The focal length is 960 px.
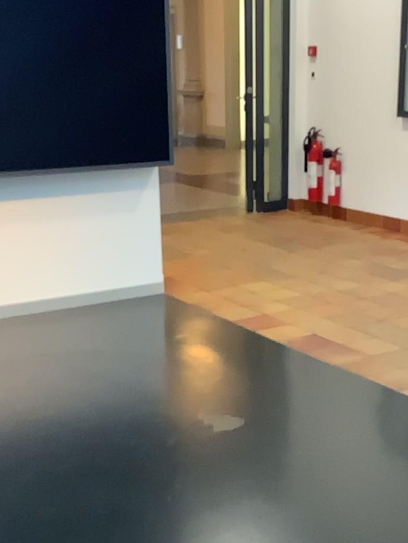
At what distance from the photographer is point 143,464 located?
3625 millimetres

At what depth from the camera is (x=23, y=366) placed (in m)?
4.76

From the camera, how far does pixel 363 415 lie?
4084mm

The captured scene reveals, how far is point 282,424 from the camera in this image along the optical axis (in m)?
4.00

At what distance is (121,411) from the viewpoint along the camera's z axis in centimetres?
416

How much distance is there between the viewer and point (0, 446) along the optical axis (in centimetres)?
383
